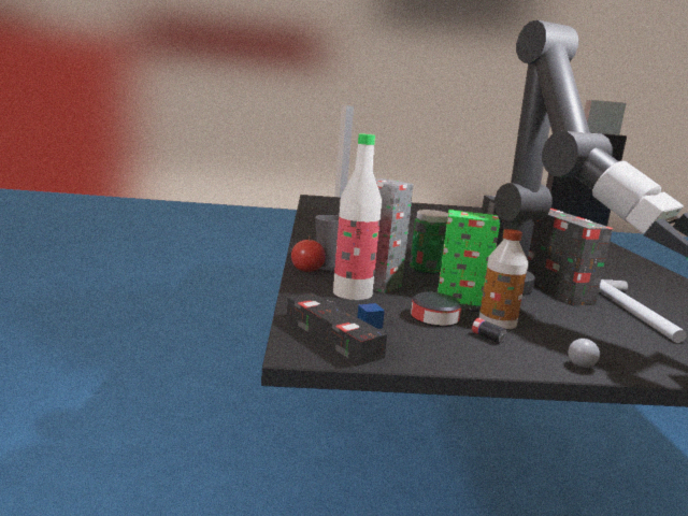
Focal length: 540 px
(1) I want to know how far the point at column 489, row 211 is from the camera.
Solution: 120.3 centimeters
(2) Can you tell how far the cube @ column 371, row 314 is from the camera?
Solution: 87.1 centimeters
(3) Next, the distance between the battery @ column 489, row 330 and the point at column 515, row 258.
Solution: 13.1 centimeters
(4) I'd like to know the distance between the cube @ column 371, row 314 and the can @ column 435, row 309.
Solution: 11.5 centimeters
